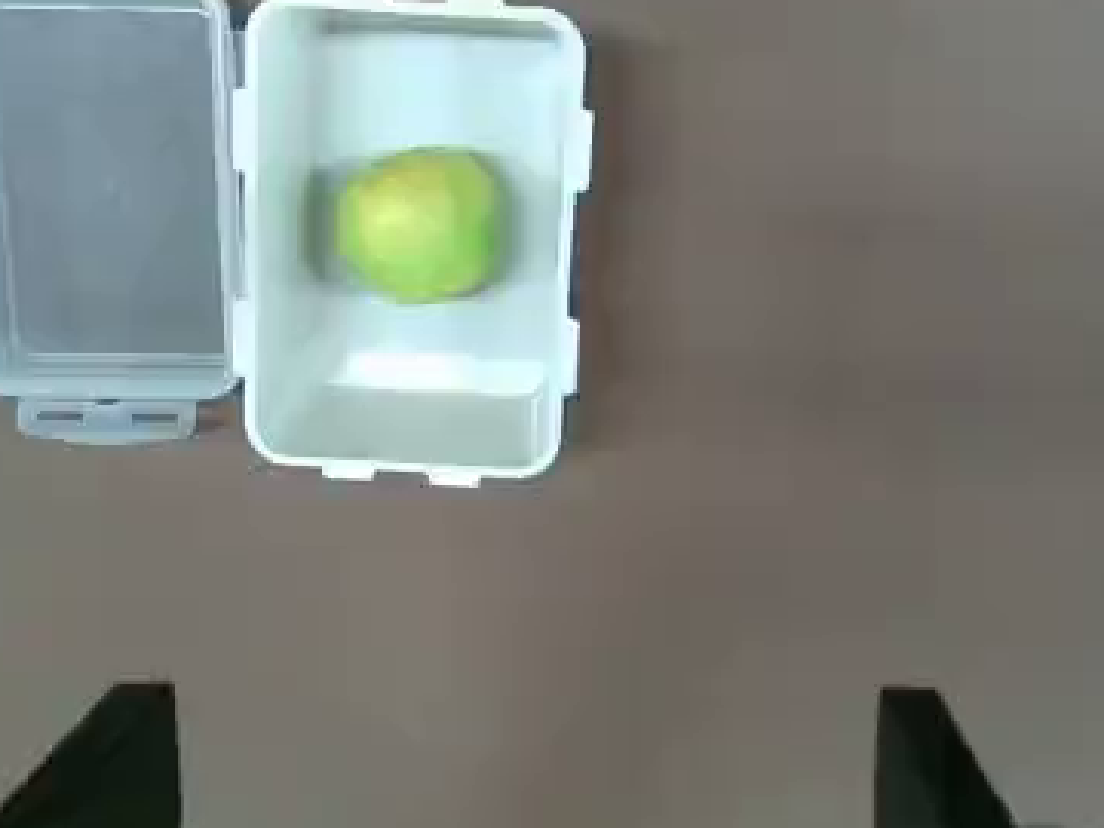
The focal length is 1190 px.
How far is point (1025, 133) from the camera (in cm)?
63.9
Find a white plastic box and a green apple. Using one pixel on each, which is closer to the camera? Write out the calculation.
White plastic box: pixel (111, 203), depth: about 63.8 cm
Green apple: pixel (418, 219), depth: about 54.1 cm
Compare the depths: 54.1 < 63.8
Answer: green apple
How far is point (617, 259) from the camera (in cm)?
65.0
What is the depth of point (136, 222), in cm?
64.1
